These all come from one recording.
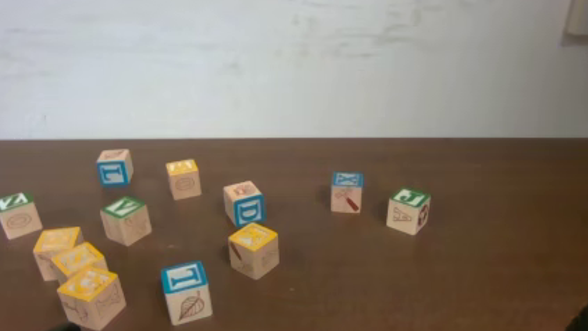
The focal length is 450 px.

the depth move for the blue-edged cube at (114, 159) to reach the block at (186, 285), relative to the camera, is closer
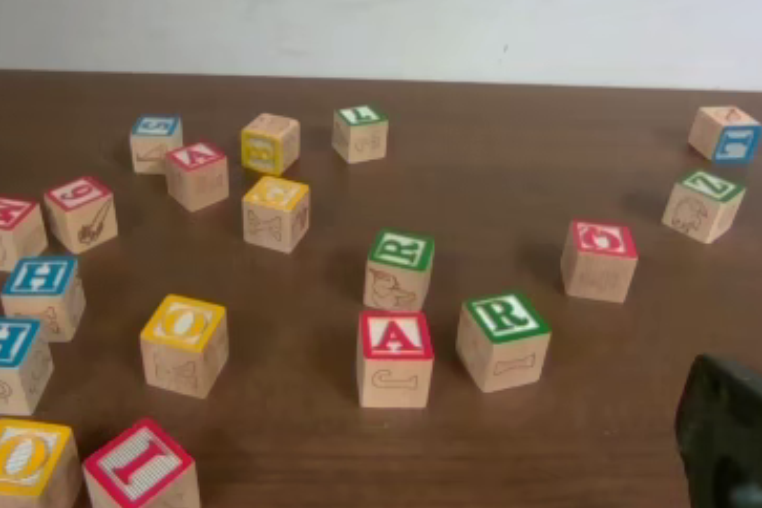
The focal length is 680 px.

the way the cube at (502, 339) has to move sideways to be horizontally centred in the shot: left.
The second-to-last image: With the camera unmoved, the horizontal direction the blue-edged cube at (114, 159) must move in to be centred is right.
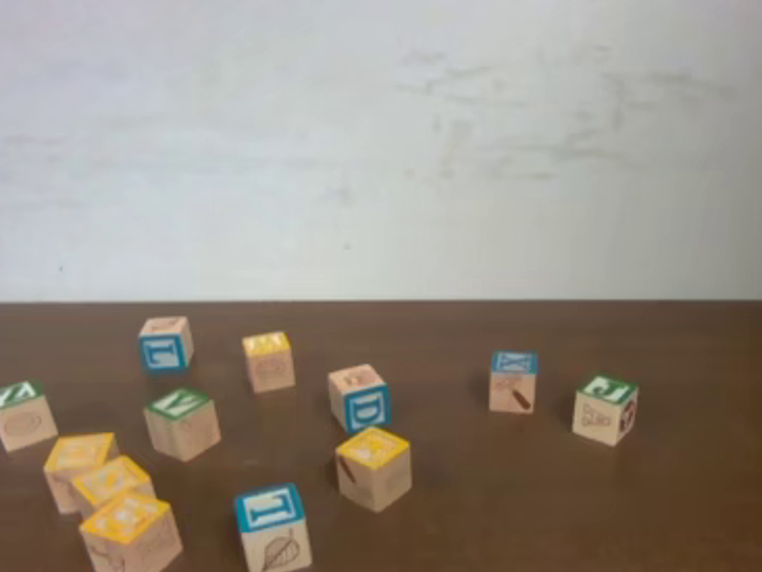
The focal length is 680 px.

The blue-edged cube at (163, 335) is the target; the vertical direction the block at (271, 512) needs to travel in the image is up.
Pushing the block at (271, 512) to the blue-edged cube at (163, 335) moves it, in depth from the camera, farther
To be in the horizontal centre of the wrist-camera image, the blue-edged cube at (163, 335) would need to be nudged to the right.
